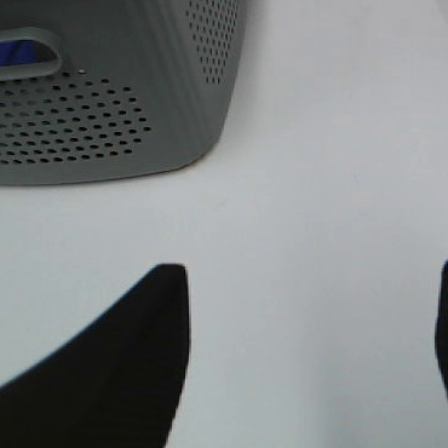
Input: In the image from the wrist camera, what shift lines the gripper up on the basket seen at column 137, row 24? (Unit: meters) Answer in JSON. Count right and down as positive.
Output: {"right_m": -0.100, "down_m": -0.013}
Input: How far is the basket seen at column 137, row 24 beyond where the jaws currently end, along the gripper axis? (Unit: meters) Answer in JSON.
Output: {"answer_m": 0.261}
